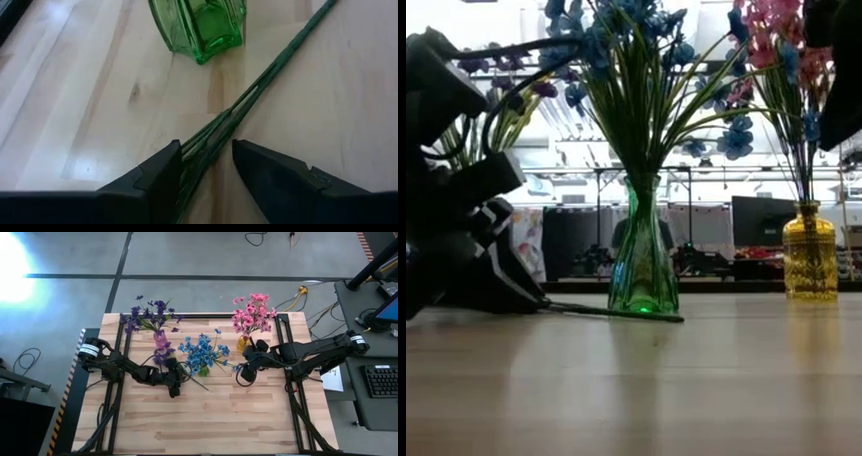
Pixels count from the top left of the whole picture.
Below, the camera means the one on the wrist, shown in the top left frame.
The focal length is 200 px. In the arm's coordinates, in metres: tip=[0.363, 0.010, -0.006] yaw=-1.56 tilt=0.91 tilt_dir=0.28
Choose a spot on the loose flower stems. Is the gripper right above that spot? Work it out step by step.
Loose flower stems: pixel (269, 76)
Spot straight below the gripper: (220, 150)
Gap right in the image ≈ 0.032 m
Gap up in the image ≈ 0.042 m
Image right, in the arm's axes = (cos(yaw), sin(yaw)) = (cos(-1.56), sin(-1.56)) = (0.011, -1.000)
Image up, in the arm's axes = (-sin(yaw), cos(yaw)) = (1.000, 0.011)
Move = gap right × image right + gap up × image up = 0.032 × (0.011, -1.000) + 0.042 × (1.000, 0.011) = (0.042, -0.032) m
Goal = tip + move = (0.363, 0.010) + (0.042, -0.032) = (0.405, -0.022) m
Distance to move = √(0.042² + (-0.032)²) = 0.053 m
Lined up (within 0.02 m)? 0.053 ≥ 0.02, so no
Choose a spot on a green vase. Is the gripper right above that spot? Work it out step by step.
Green vase: pixel (199, 28)
Spot straight below the gripper: (220, 150)
Gap right in the image ≈ -0.003 m
Gap up in the image ≈ 0.073 m
Image right, in the arm's axes = (cos(yaw), sin(yaw)) = (cos(-1.56), sin(-1.56)) = (0.011, -1.000)
Image up, in the arm's axes = (-sin(yaw), cos(yaw)) = (1.000, 0.011)
Move = gap right × image right + gap up × image up = -0.003 × (0.011, -1.000) + 0.073 × (1.000, 0.011) = (0.073, 0.004) m
Goal = tip + move = (0.363, 0.010) + (0.073, 0.004) = (0.436, 0.014) m
Distance to move = √(0.073² + 0.004²) = 0.073 m
Lined up (within 0.02 m)? 0.073 ≥ 0.02, so no
